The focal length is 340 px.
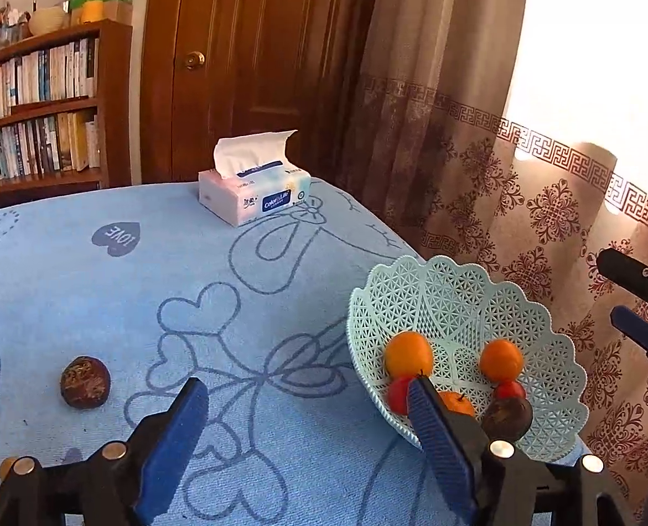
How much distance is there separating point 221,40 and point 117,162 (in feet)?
1.905

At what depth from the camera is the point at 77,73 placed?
777mm

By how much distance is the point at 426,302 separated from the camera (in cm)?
31.4

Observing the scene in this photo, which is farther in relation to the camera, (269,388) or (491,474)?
(269,388)

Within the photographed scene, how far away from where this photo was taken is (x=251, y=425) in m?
0.203

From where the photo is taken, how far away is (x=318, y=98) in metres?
1.201

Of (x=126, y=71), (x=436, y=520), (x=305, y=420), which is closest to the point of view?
(x=436, y=520)

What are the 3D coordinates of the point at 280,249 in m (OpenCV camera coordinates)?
(-0.048, -0.016, 0.375)

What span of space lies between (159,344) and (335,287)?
177 millimetres

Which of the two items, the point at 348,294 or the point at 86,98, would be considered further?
the point at 86,98

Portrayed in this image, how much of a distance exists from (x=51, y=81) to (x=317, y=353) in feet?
4.123

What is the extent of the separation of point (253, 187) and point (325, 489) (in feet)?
1.090

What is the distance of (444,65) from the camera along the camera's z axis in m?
0.779

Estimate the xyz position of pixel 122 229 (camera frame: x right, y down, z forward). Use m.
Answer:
(-0.244, -0.046, 0.362)

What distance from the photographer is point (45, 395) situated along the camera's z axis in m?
0.173

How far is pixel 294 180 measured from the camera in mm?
445

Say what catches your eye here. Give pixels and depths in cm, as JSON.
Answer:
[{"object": "dark passion fruit", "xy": [84, 381], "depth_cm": 17.6}, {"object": "tablecloth", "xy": [212, 258], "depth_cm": 34.2}]

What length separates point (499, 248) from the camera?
66.1 centimetres
